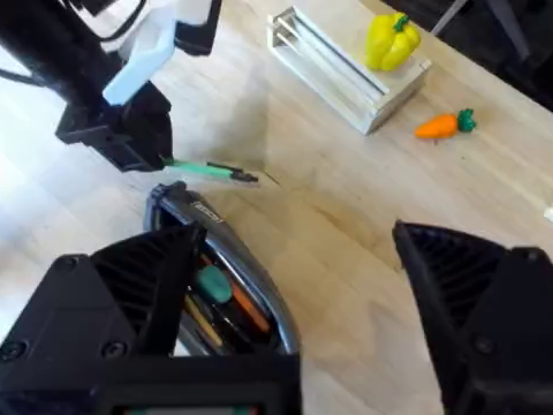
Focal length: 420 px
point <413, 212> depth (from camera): 20.2 inches
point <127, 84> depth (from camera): 13.7 inches
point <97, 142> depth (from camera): 15.1 inches
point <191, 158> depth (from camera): 21.2 inches
